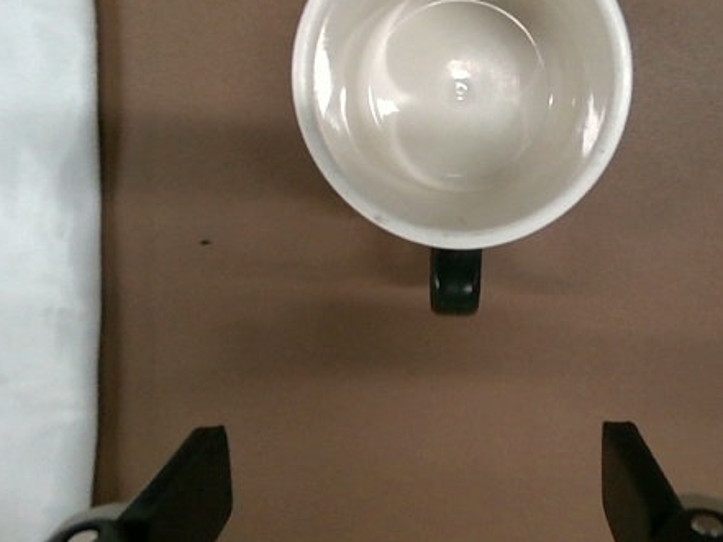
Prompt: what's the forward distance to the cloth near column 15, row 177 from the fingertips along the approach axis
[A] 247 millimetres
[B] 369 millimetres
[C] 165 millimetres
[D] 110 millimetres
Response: D

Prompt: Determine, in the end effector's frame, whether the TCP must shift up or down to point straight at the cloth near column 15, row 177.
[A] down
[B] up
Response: B

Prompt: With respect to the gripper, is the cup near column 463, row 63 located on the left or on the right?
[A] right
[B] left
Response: A

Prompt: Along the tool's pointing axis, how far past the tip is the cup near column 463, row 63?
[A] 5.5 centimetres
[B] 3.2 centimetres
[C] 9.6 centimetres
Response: C

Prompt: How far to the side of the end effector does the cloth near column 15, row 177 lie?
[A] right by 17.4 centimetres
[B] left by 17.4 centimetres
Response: B

